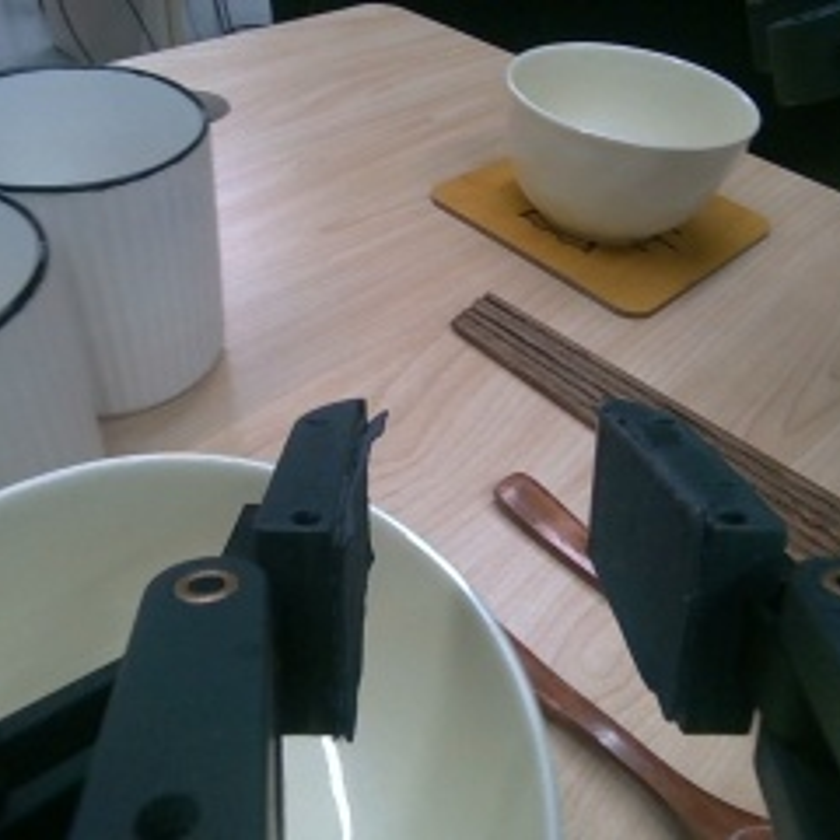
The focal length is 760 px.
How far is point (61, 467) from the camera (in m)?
0.204
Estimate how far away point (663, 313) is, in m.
0.354
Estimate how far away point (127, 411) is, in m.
0.271
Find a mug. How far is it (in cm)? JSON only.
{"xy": [85, 138], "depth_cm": 27.2}
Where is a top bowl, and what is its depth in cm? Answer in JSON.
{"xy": [607, 110], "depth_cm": 41.5}
